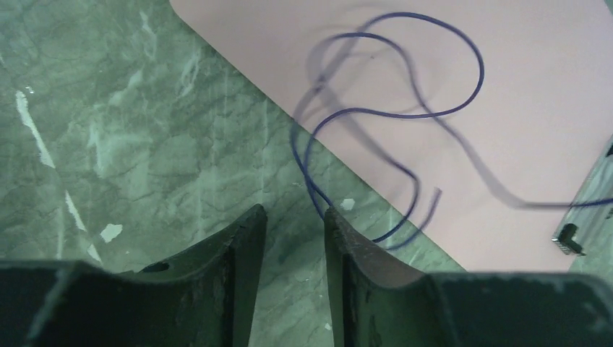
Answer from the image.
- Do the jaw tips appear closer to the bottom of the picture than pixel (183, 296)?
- no
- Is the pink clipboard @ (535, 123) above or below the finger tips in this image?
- above
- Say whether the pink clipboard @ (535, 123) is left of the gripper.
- no
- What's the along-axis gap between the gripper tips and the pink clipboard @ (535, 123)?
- about 0.081 metres
